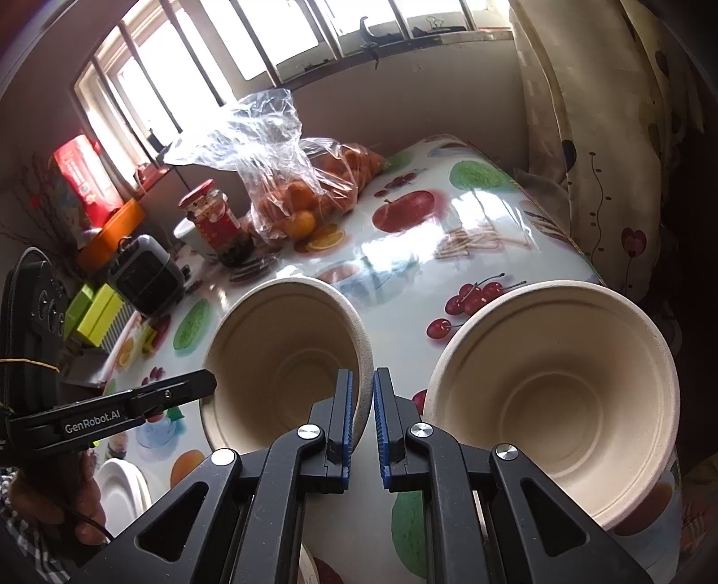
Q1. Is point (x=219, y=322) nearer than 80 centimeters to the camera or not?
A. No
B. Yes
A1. B

